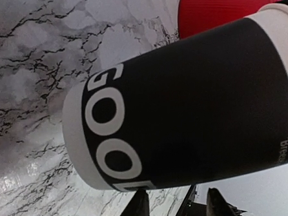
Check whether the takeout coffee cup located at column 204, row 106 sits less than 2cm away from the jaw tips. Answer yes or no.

no

